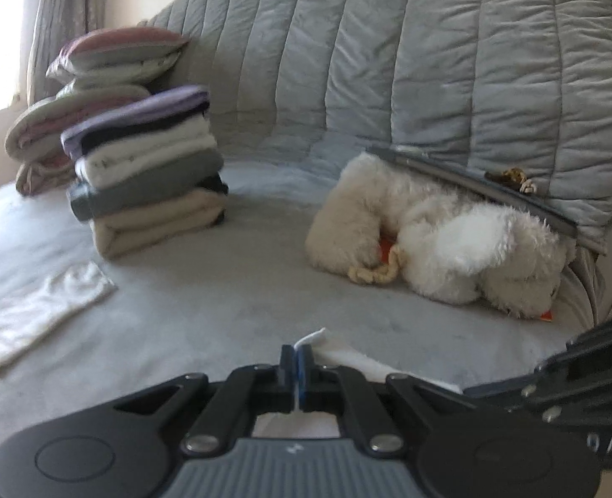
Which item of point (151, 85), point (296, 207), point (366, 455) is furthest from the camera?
point (151, 85)

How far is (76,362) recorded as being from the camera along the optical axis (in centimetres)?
19.2

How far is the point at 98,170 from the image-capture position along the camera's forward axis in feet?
0.99

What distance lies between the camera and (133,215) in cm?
34.2

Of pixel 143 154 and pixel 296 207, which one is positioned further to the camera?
pixel 296 207

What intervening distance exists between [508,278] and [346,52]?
491 millimetres

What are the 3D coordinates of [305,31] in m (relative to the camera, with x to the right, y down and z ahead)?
(0.004, -0.474, 0.563)

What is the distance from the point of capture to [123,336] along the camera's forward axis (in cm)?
22.4

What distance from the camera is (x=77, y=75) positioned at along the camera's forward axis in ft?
2.27

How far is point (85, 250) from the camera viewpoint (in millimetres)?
353

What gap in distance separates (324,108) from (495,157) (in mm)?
330

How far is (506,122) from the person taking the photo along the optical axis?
0.36m

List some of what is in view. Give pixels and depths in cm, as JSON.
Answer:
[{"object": "grey bed", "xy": [223, 301], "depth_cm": 26.8}, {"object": "plush", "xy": [437, 229], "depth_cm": 28.4}]

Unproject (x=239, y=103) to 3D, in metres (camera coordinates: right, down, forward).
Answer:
(-0.161, -0.367, 0.714)

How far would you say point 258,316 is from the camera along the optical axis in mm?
251

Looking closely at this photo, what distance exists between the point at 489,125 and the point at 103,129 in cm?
51.9

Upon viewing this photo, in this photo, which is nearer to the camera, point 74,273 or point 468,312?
point 468,312

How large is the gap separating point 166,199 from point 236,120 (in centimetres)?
44.4
